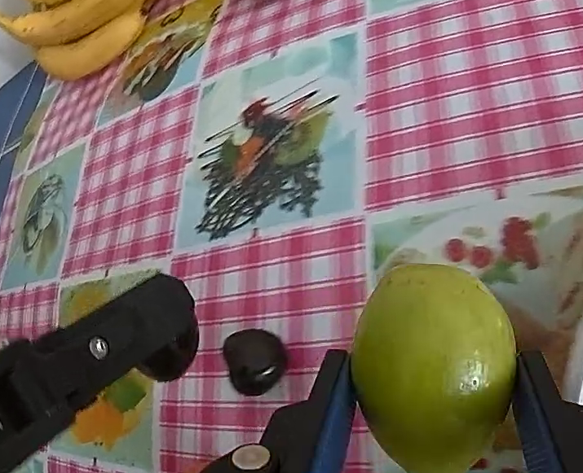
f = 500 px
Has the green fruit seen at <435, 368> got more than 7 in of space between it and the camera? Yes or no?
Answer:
no
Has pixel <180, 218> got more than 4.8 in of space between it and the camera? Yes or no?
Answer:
yes
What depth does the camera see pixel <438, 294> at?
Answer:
About 4.1 in.
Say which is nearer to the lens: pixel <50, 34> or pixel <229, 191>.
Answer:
The nearer one is pixel <229, 191>.
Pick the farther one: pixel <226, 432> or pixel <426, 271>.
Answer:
That would be pixel <226, 432>.
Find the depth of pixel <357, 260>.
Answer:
Estimated at 8.7 in.
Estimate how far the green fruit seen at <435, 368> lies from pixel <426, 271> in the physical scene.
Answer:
Around 0.9 in, point to point.
